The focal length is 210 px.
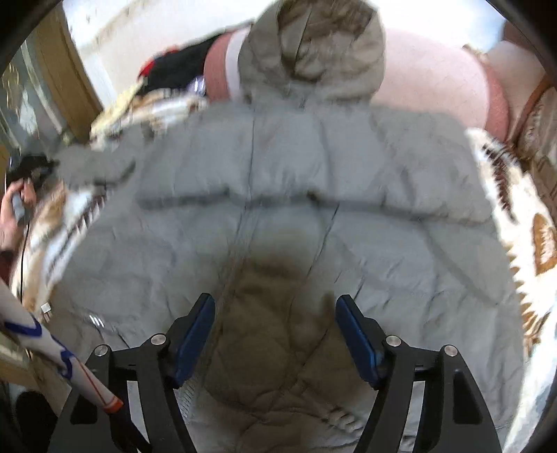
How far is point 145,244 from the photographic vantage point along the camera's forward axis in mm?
182

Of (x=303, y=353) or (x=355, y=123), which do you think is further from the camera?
(x=355, y=123)

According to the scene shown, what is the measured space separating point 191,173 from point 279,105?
220mm

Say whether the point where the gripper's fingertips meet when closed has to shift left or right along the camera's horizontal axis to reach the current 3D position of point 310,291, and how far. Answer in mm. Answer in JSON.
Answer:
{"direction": "right", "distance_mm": 23}

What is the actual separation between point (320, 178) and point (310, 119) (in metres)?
0.058

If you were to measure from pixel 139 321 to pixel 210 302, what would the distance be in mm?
87

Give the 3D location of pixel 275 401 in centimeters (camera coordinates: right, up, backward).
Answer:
(0.0, -9.7, -10.2)

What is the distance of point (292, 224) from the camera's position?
174mm

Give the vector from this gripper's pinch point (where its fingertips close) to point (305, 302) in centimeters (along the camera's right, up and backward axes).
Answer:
(1.9, -0.5, -0.8)

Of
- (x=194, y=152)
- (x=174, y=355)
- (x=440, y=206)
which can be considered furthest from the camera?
(x=194, y=152)

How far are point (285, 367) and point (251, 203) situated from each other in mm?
137

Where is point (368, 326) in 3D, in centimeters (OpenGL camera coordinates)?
(4.1, -3.7, -8.2)

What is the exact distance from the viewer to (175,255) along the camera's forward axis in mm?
172

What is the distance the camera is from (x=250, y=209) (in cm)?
18.9

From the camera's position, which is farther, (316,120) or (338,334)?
(316,120)

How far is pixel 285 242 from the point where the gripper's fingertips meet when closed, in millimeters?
51

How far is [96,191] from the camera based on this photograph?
300 millimetres

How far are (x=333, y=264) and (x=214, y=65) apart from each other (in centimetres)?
56.6

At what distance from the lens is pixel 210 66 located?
41.0 cm

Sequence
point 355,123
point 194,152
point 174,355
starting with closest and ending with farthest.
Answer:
point 174,355, point 355,123, point 194,152

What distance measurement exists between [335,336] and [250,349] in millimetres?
54

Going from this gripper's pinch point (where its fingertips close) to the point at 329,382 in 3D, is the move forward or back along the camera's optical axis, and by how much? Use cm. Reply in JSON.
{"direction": "back", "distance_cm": 2.4}

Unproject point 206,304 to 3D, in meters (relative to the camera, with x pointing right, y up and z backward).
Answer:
(-0.036, -0.033, -0.103)

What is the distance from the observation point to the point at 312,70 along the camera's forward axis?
0.321 meters

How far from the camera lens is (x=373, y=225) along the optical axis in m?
0.159

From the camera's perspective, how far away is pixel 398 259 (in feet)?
0.458

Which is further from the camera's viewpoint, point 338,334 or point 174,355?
point 338,334
